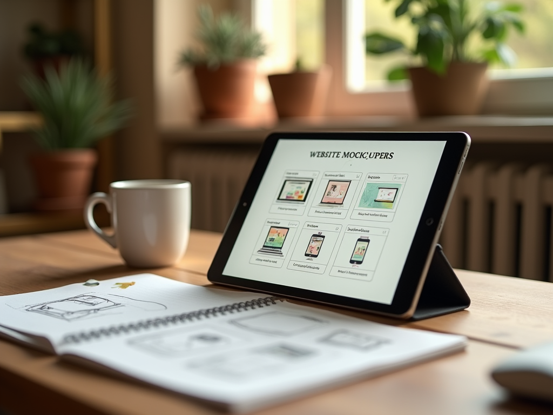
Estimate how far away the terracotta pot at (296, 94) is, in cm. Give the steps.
Opposite edges: (267, 77), (331, 77)
Physical size ≈ 18.5 cm
Size in pixels = 331 - 267 = 64 px
Focal length ≈ 690 px
Distance from the camera = focal length * physical size / size in pixels = 690 * 18.5 / 64 = 199.5 cm
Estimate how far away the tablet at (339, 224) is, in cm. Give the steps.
Opposite edges: (207, 277), (458, 278)
Physical size ≈ 28.2 cm
Size in pixels = sqrt((458 - 207)^2 + (278 - 277)^2) = 251 px
Distance from the camera = focal length * physical size / size in pixels = 690 * 28.2 / 251 = 77.5 cm
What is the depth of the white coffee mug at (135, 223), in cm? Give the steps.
Opposite edges: (84, 221), (190, 221)
Physical size ≈ 14.9 cm
Size in pixels = 190 - 84 = 106 px
Distance from the camera = focal length * physical size / size in pixels = 690 * 14.9 / 106 = 97.0 cm
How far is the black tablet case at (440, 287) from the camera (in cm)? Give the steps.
Opposite edges: (440, 245), (414, 320)
Physical size ≈ 8.5 cm
Size in pixels = sqrt((440 - 414)^2 + (320 - 245)^2) = 79 px
Distance from the camera = focal length * physical size / size in pixels = 690 * 8.5 / 79 = 74.2 cm
